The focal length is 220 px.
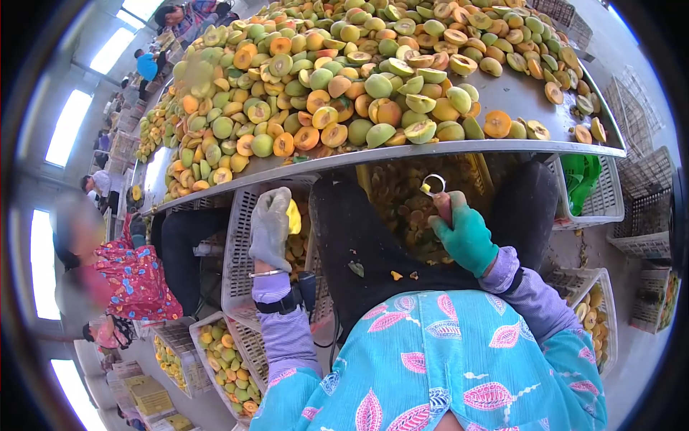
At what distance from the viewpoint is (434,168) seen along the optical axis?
1.954 feet

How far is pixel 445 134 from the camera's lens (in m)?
0.354

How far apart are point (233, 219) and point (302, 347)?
1.742 feet

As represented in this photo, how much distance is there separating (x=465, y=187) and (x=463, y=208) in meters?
0.286

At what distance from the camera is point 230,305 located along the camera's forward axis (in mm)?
673

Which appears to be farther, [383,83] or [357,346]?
[383,83]

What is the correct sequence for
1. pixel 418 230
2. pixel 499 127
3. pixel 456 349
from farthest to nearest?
pixel 418 230 → pixel 499 127 → pixel 456 349

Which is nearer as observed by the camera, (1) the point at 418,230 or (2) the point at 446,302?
(2) the point at 446,302

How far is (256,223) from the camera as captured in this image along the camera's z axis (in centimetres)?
32.6

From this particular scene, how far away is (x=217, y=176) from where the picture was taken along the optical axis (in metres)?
0.524

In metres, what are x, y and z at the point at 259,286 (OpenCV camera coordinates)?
(-0.141, 0.097, 0.307)

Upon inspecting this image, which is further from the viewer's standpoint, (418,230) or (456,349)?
(418,230)

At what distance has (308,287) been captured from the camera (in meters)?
0.358

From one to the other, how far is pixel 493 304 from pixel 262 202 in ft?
1.276

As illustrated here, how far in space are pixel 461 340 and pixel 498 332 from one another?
0.172 ft

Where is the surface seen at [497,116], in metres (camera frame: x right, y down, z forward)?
(0.291, -0.211, 0.330)

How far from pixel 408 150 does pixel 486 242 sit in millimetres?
207

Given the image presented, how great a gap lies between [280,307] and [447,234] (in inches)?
10.87

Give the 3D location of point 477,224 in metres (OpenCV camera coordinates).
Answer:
(0.179, 0.003, 0.277)

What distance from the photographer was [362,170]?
23.13 inches

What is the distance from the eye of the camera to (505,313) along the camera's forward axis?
0.219m

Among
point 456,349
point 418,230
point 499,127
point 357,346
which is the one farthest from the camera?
point 418,230

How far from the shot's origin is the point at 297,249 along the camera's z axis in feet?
2.547
